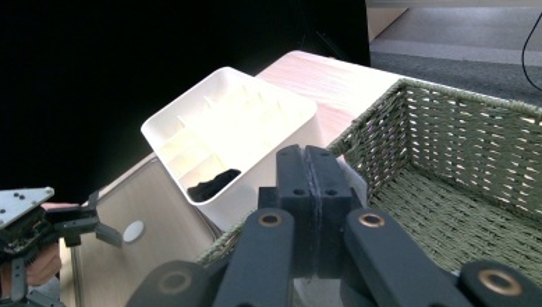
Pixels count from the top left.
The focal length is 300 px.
Input: What distance is there between the wicker basket at [468, 158] and the white divided organizer at [225, 124]?
(A) 39.1cm
(B) 9.7cm
(C) 15.4cm
(D) 24.6cm
Output: (A)
Input: Report the depth value at the wicker basket at [468, 158].
(A) 14.6cm
(B) 27.9cm
(C) 7.6cm
(D) 4.0cm
Output: (B)
Input: What's the distance to the spot at [257, 197] from the camera position?
(A) 37.3cm
(B) 80.2cm
(C) 370.6cm
(D) 172.4cm
Output: (A)
Input: distance from camera to the white divided organizer at [225, 124]?
(A) 83.0cm
(B) 55.7cm
Output: (B)
